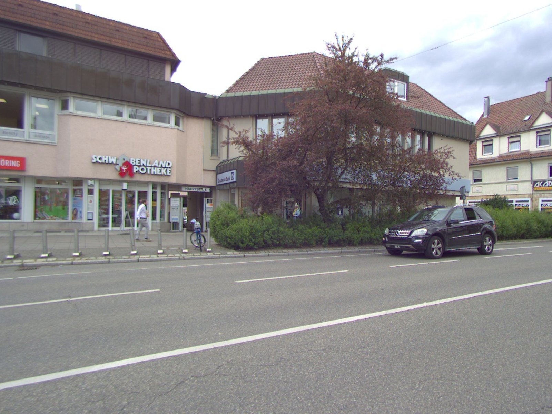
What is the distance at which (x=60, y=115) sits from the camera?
1735 cm

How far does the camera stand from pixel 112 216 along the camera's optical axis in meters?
22.2

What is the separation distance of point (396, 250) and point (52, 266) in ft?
36.3

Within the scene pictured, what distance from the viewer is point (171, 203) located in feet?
69.0

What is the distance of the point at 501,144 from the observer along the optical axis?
37979 millimetres

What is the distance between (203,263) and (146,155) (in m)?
11.9

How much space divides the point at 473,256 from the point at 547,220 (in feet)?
46.1

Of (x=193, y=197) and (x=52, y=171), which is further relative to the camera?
(x=193, y=197)

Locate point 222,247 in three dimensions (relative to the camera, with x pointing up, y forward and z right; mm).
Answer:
(-1412, 12197, -1926)

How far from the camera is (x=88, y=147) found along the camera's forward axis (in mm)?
17687

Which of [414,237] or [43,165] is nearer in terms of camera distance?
[414,237]

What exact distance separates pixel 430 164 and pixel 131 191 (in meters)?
18.7

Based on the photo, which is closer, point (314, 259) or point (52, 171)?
point (314, 259)

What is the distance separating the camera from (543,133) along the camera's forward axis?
3458cm

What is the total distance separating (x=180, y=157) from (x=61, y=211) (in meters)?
6.97

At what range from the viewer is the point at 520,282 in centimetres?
659

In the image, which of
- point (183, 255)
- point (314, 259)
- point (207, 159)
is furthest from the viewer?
point (207, 159)

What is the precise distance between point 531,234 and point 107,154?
24.7 m

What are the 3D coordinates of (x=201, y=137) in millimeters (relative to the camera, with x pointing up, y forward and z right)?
(4172, 21356, -4643)

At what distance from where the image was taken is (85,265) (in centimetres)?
918

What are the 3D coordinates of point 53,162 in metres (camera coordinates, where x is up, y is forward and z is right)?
(2.17, 17.43, -11.23)

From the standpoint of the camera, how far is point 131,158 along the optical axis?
18.6 meters

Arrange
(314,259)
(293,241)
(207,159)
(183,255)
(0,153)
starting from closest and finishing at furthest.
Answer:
(314,259) < (183,255) < (293,241) < (0,153) < (207,159)
